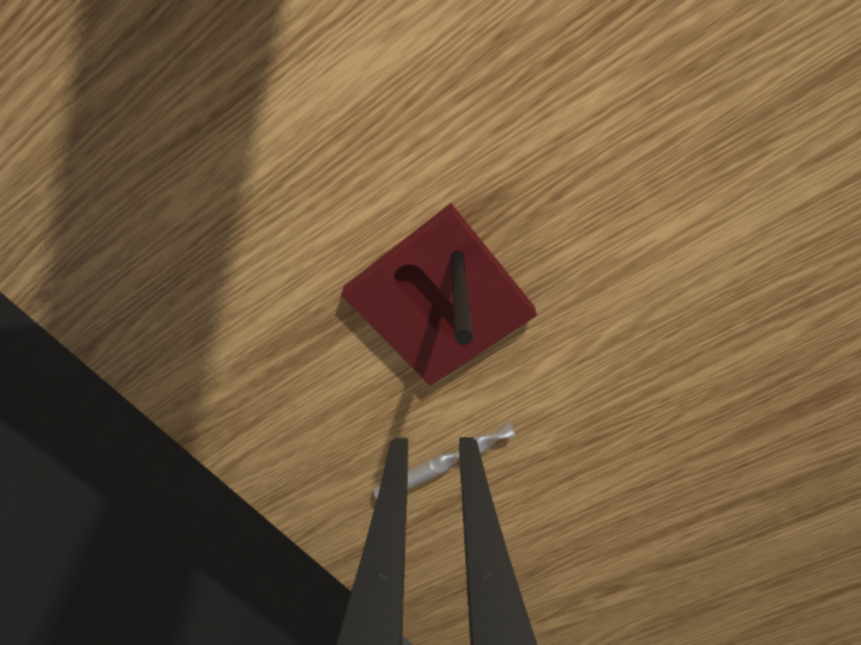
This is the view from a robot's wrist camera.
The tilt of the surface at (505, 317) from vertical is 90°.
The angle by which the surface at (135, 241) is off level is 0°.
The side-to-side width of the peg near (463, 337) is 0.2 inches.
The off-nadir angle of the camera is 29°.
